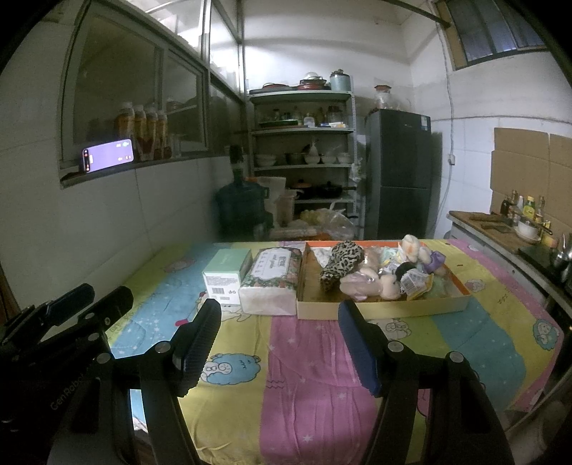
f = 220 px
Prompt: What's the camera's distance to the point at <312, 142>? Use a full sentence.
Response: The depth of the point at <312, 142> is 6.2 feet.

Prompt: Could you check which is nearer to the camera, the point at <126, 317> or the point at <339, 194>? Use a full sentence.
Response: In the depth comparison of the point at <126, 317> and the point at <339, 194>, the closer one is the point at <126, 317>.

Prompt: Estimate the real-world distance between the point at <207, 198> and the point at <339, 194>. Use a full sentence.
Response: The distance separating the point at <207, 198> and the point at <339, 194> is roughly 4.8 feet.

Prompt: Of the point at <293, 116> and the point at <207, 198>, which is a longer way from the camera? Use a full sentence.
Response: Seen from the camera, of the point at <293, 116> and the point at <207, 198> the further one is the point at <293, 116>.

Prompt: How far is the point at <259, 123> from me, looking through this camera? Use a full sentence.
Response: Looking through the camera, the point at <259, 123> is about 6.1 feet away.

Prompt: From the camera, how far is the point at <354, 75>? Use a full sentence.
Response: The distance from the camera to the point at <354, 75> is 6.0 feet.

